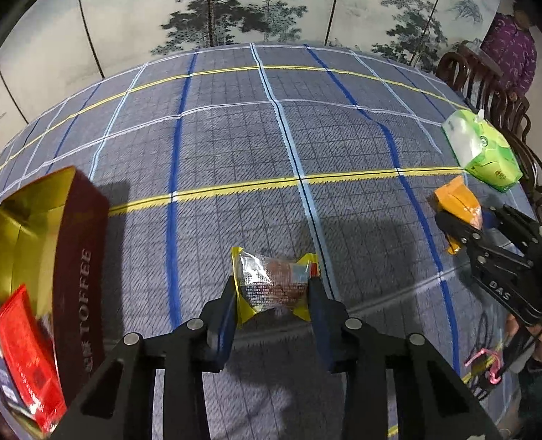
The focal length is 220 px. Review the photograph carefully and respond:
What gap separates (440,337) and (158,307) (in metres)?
0.215

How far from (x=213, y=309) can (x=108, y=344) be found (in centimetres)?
11.0

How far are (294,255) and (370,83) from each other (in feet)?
1.020

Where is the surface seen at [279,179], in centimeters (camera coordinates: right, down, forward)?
(0.6, -3.2, 17.2)

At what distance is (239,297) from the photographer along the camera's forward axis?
0.330 feet

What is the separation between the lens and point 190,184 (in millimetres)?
166

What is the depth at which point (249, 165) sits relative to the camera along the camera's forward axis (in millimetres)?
178

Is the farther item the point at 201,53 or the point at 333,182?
the point at 201,53

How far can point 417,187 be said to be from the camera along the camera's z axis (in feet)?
0.596

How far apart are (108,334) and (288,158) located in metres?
0.203

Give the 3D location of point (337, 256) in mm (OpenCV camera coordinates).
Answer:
(47, 25, 147)

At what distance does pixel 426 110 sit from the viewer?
264 mm

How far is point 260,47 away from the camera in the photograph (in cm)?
31.2

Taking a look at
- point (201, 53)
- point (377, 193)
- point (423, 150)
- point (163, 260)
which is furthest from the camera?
point (201, 53)

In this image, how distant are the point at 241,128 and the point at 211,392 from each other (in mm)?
217

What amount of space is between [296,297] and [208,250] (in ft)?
0.227

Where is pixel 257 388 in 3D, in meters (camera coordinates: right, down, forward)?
(-0.009, 0.103, 0.105)

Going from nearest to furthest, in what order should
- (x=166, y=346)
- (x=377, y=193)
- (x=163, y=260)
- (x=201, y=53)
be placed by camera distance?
(x=166, y=346) < (x=163, y=260) < (x=377, y=193) < (x=201, y=53)

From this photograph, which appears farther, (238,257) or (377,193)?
(377,193)

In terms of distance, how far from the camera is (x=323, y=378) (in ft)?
0.359

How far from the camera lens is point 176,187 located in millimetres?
164

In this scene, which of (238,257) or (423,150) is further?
(423,150)

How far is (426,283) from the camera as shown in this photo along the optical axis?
5.48 inches
